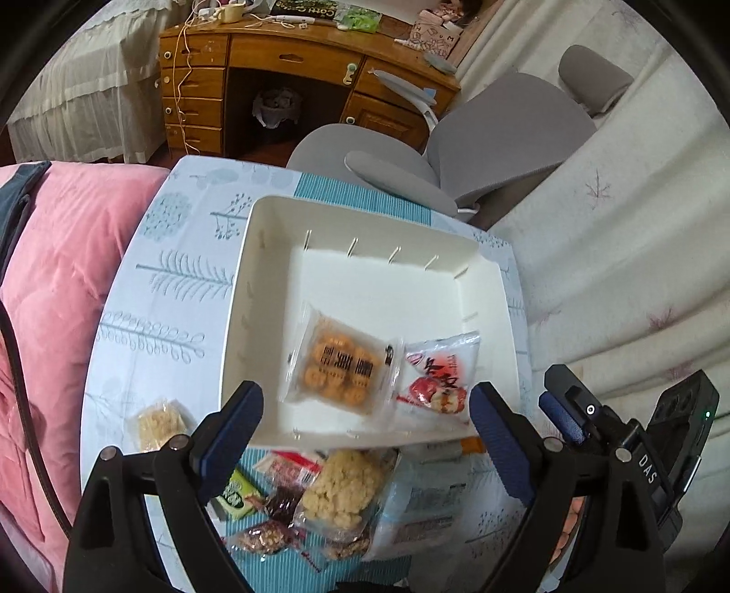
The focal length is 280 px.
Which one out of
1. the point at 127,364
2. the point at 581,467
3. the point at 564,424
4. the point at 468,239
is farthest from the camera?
the point at 468,239

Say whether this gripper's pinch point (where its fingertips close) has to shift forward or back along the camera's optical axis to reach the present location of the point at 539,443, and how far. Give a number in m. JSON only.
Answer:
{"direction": "back", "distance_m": 0.063}

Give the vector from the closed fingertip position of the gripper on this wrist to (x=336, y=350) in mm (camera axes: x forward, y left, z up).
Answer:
(155, 28, -7)

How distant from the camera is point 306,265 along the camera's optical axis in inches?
13.86

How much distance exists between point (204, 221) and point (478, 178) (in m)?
0.546

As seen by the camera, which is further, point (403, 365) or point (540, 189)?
point (540, 189)

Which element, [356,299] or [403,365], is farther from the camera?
[356,299]

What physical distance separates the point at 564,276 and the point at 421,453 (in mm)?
396

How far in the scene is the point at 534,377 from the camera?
420mm

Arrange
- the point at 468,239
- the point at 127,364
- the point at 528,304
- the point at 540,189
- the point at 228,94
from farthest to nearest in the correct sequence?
the point at 228,94
the point at 528,304
the point at 540,189
the point at 468,239
the point at 127,364

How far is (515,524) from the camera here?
0.315 m

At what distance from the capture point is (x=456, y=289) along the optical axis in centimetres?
42.2

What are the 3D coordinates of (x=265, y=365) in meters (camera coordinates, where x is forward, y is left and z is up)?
(0.293, 0.108, -0.061)

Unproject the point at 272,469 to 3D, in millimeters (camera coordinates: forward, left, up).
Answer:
(245, 94, -164)

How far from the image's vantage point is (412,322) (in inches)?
14.76

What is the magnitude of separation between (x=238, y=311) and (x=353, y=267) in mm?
176

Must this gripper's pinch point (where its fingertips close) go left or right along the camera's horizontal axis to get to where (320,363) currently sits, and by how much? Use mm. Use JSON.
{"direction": "left", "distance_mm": 43}

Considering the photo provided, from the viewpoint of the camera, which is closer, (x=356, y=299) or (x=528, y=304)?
(x=356, y=299)

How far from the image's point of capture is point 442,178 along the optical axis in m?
0.691

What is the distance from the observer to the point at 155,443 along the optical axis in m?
0.194

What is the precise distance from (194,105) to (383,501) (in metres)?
1.391

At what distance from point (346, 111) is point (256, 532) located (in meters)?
1.180

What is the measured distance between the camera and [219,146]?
1008 millimetres

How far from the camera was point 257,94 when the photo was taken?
1.042 metres

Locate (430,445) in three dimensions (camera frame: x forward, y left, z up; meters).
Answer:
(0.300, -0.079, -0.161)

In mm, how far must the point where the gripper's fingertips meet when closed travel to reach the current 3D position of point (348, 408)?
166

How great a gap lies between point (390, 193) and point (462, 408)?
1.180ft
